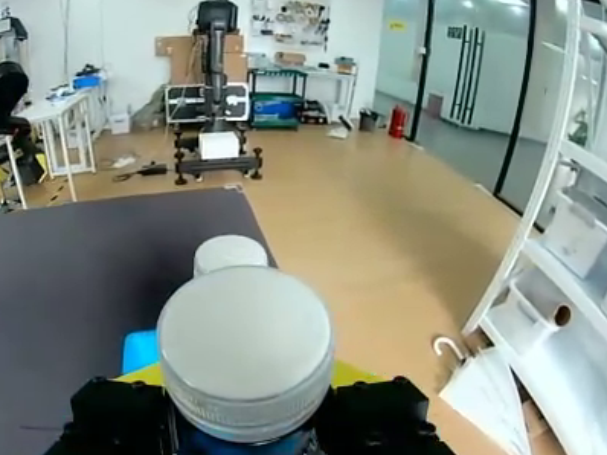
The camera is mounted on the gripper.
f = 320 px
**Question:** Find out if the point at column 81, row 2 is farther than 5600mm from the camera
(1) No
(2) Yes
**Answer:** (1) No

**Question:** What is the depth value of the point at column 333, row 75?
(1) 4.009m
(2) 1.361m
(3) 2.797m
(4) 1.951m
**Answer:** (1) 4.009m

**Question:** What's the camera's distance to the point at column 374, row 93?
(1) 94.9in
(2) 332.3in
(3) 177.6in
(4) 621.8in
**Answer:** (3) 177.6in

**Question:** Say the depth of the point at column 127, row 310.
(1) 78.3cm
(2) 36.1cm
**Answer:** (2) 36.1cm

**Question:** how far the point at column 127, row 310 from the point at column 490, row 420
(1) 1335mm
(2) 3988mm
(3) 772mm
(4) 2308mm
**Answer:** (1) 1335mm

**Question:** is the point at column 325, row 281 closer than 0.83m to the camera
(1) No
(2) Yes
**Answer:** (1) No

